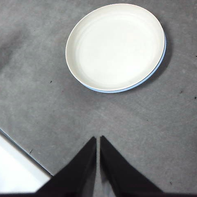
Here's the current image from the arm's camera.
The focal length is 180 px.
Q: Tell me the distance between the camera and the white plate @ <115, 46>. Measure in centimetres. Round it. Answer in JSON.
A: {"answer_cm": 40}
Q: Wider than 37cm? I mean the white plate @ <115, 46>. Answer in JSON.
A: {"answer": false}
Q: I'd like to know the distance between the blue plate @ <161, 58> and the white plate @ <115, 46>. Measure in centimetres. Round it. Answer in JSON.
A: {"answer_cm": 11}
